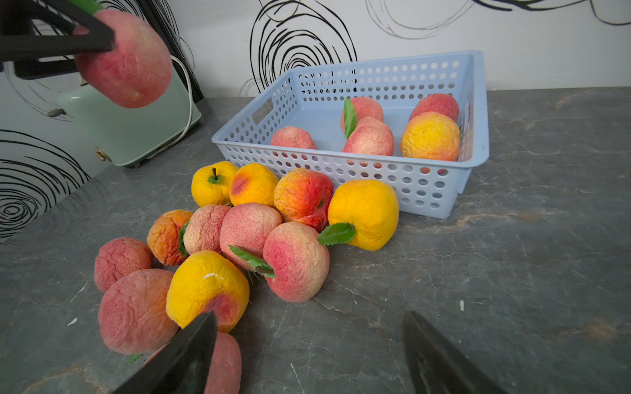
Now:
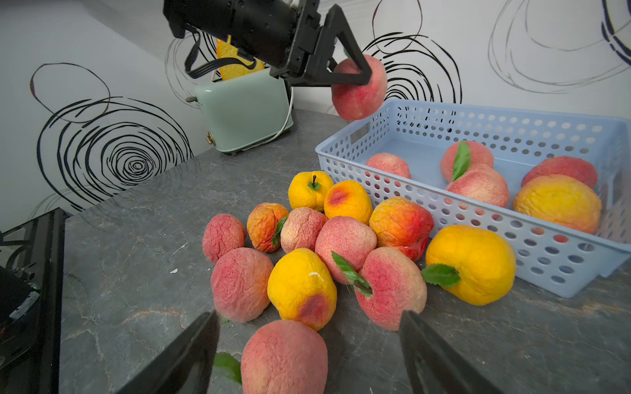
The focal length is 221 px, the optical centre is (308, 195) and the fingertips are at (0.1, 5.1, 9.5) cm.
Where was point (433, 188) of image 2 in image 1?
[323, 152]
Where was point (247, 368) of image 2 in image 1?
out of view
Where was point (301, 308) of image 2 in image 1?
[201, 315]
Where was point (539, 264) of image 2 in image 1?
[419, 196]
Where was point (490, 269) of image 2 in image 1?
[373, 215]
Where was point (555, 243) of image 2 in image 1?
[423, 175]
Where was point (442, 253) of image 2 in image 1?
[336, 213]
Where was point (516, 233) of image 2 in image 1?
[395, 175]
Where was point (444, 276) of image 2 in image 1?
[341, 234]
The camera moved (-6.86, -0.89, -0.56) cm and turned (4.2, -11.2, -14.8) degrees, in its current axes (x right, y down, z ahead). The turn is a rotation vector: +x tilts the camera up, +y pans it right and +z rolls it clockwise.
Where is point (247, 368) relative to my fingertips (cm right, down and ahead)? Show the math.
Same point in image 1: out of view, so can't triangulate
Depth by eye ≈ 15.9 cm
Right of the camera ≈ -4.4 cm
Down from the camera ≈ 11.7 cm
From the fingertips = (right, down, depth) − fingertips = (-4.4, 11.7, 15.9) − (0.1, 5.1, 9.5) = (-4.5, 6.6, 6.4) cm
Is that point where the fingertips would close? no
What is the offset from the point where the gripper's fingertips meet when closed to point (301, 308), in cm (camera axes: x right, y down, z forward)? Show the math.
Same point in image 1: (201, 315)
Lens distortion: small
With the camera's turn undone = (201, 315) rotated by (-4.2, 11.2, 14.8) degrees = (220, 300)
Disparity in x = 220 − 301 = -81 px
Pixels from centre = 220 − 308 = -88 px
Depth = (focal length × move right − pixels from centre × move ahead) / disparity = (221 × (-6.86) − (-88) × (-0.56)) / (-81) = (-1516.06 − 49.28) / (-81) = -1565.34 / (-81) = 19.3 cm
Right of the camera ≈ -0.7 cm
Down from the camera ≈ 9.2 cm
From the fingertips = (right, down, depth) − fingertips = (-0.7, 9.2, 19.3) − (0.1, 5.1, 9.5) = (-0.8, 4.1, 9.8) cm
Is that point where the fingertips would close? no
